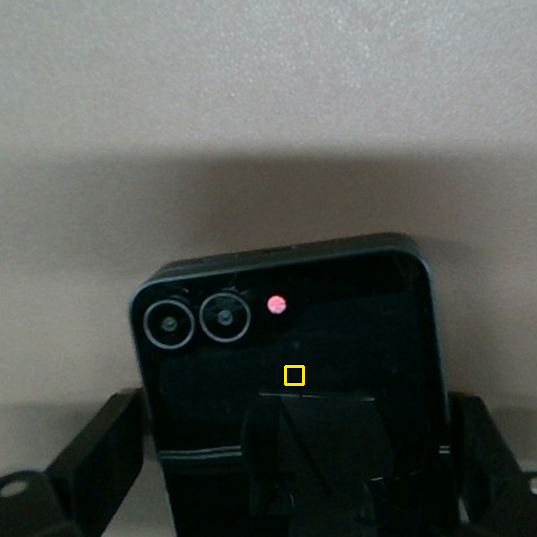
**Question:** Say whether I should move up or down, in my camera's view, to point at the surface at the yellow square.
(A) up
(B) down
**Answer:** A

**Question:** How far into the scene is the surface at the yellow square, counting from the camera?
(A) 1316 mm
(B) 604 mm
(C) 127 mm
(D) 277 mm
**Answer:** C

